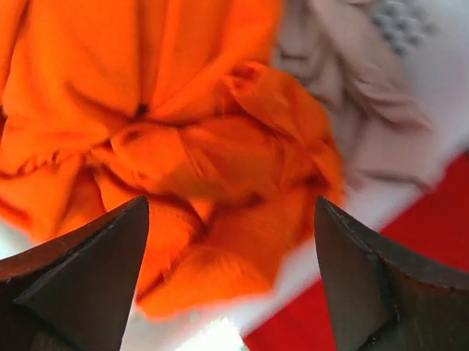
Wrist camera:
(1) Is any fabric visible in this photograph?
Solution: Yes, fabric is visible in the photograph.
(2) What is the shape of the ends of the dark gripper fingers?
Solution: Tapered, with narrow tips
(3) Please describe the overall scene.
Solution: A crumpled bright orange cloth lies on a pale surface, with a greyish-beige cloth beside it and a red area at the lower right. Two dark gripper fingers extend into the view from the lower edge, and the image is somewhat blurred.
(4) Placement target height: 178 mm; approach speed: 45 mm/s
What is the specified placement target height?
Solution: 178 mm
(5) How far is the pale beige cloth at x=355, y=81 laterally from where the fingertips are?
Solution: Right: 6.8 centimeters.
